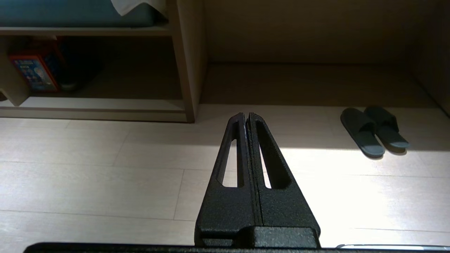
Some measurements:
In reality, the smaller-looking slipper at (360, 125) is 4 inches wide.
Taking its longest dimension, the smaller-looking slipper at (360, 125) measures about 10 inches.
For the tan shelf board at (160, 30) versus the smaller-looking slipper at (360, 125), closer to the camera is the tan shelf board.
